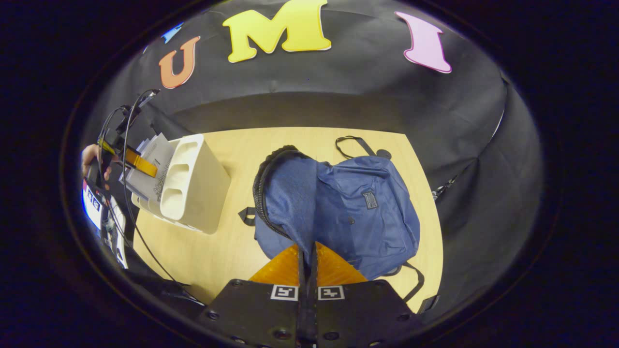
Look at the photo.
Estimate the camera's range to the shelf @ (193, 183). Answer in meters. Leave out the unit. 0.255
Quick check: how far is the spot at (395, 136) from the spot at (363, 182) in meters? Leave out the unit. 0.311
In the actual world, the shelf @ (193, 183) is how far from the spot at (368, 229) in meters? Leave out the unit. 0.379
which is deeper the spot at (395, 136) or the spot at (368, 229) spot at (395, 136)
